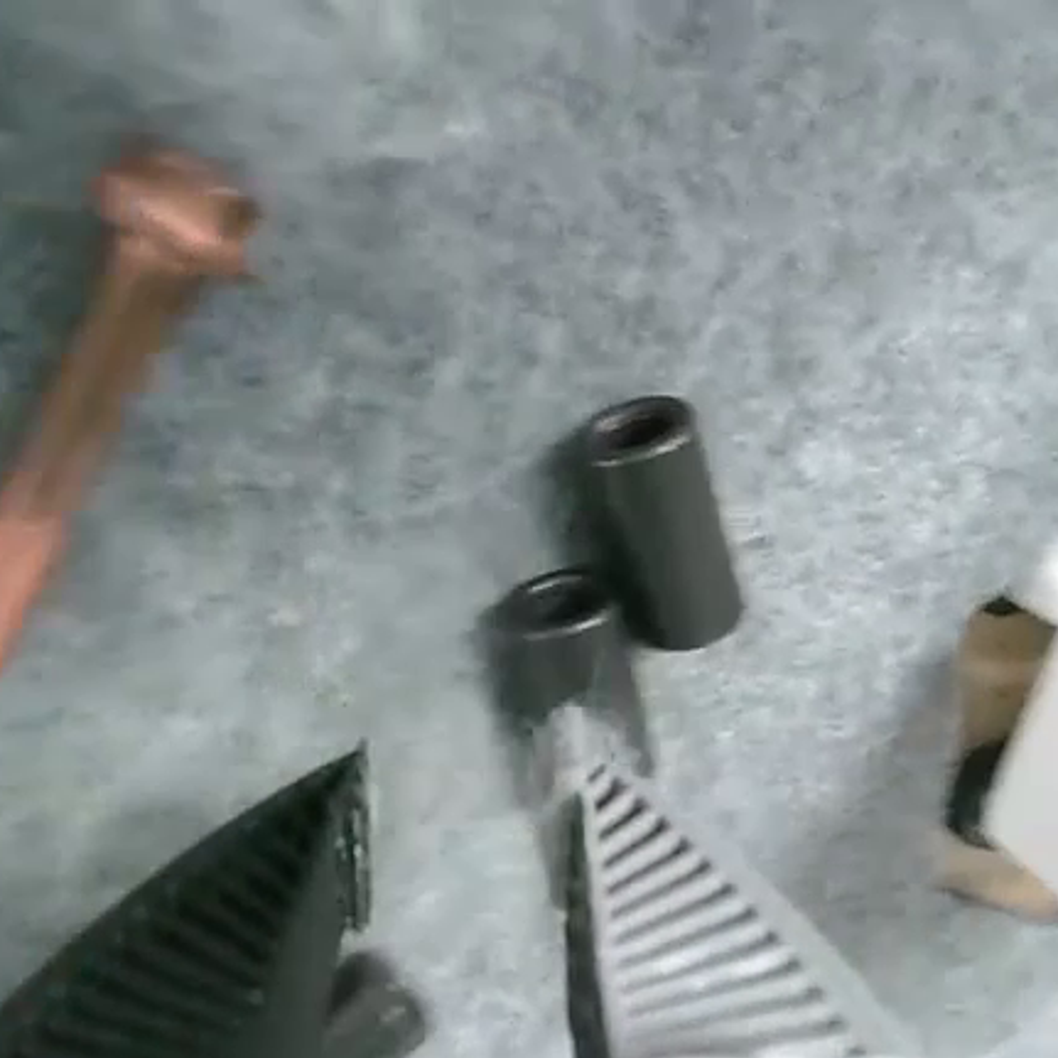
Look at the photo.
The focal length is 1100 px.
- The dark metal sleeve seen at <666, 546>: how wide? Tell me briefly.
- The estimated width of the dark metal sleeve seen at <666, 546> is 1.6 centimetres.
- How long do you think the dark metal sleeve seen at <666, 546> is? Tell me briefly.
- Judging from the image, the dark metal sleeve seen at <666, 546> is about 3.7 centimetres long.
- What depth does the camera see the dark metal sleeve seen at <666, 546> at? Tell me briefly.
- From the lens, the dark metal sleeve seen at <666, 546> is about 15.3 centimetres away.
